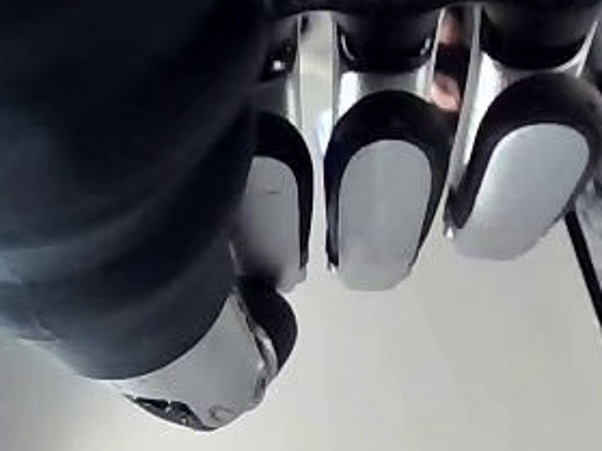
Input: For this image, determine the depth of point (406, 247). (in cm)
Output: It's about 12 cm away.
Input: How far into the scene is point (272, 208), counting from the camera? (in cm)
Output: Roughly 10 cm from the viewpoint.
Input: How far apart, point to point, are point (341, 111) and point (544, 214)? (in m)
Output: That's roughly 0.04 m.
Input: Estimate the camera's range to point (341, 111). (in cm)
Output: Looks like 11 cm.
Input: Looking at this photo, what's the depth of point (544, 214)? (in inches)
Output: Looks like 4 in.
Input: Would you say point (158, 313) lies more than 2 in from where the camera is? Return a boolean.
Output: true
